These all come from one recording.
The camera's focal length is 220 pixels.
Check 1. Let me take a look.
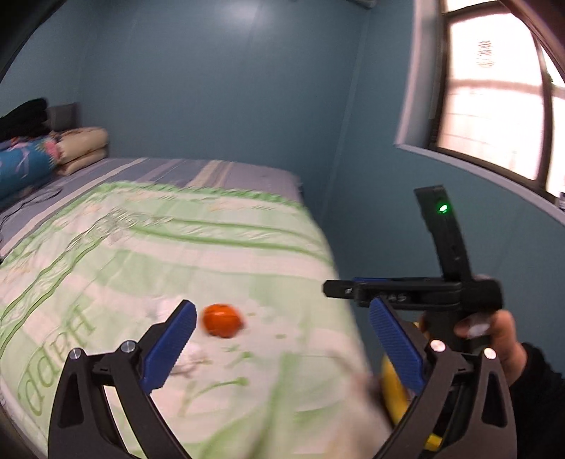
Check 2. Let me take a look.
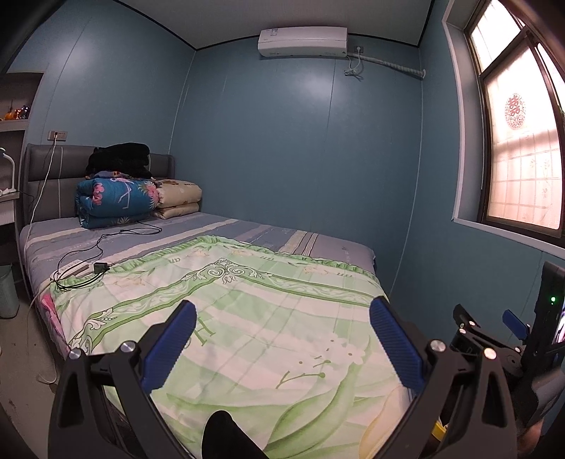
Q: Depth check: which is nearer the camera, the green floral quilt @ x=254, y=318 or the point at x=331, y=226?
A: The nearer one is the green floral quilt @ x=254, y=318.
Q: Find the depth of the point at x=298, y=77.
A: Maybe 167.9 cm.
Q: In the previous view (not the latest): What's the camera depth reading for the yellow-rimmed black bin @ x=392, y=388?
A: About 21.6 cm from the camera.
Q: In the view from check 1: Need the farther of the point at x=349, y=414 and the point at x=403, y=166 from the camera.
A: The point at x=403, y=166 is deeper.
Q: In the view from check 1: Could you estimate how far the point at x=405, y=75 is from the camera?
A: 68.9 cm or so.
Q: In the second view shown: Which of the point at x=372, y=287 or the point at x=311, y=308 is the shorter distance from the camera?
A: The point at x=311, y=308 is closest.
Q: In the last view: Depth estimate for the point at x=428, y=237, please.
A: It's about 119.2 cm away.
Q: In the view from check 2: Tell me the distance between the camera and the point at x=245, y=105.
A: 189.0 cm or so.
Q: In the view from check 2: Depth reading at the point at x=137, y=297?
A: 50.5 cm or so.
